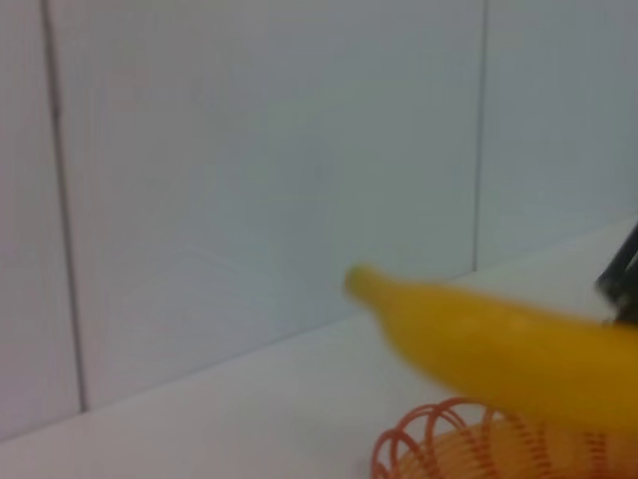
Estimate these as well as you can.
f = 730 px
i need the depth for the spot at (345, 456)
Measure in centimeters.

~41 cm

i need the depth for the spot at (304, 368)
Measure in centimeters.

~51 cm

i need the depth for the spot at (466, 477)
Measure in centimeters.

~36 cm

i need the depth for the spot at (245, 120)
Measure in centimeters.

~49 cm

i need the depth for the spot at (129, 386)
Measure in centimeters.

~48 cm

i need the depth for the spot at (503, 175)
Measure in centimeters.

~70 cm

